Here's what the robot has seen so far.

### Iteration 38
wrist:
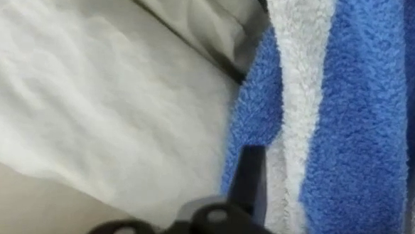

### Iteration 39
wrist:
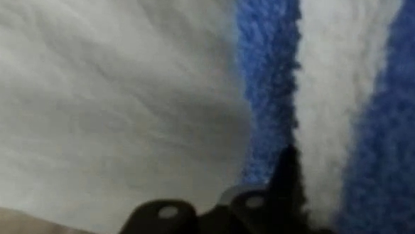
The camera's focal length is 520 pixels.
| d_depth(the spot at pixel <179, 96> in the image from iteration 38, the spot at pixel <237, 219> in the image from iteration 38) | 15.0 centimeters. |
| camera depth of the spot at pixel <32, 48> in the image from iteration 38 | 25.3 centimeters. |
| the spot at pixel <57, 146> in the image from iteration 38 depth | 27.4 centimeters. |
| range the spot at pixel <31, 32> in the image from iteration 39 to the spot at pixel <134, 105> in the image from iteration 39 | 2.8 centimeters. |
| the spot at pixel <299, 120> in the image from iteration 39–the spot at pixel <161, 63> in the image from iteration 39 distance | 4.0 centimeters. |
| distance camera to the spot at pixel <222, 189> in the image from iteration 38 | 28.9 centimeters. |
